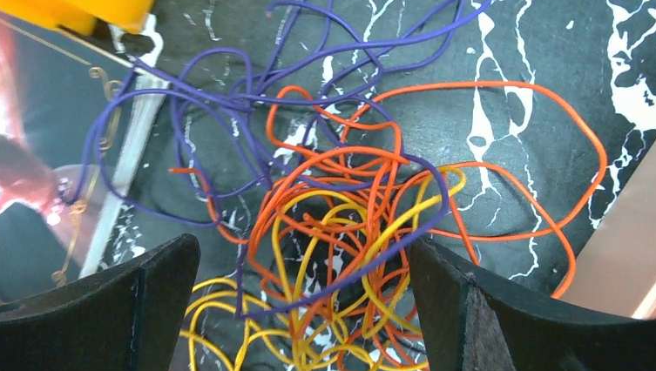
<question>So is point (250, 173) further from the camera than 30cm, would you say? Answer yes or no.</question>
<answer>No</answer>
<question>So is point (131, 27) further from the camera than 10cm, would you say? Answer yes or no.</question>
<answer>Yes</answer>
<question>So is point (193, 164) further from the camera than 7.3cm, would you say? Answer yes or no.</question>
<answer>Yes</answer>
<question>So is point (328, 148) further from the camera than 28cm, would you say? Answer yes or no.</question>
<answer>No</answer>
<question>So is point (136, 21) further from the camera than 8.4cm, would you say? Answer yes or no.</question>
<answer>Yes</answer>
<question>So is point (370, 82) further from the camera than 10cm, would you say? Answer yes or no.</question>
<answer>Yes</answer>
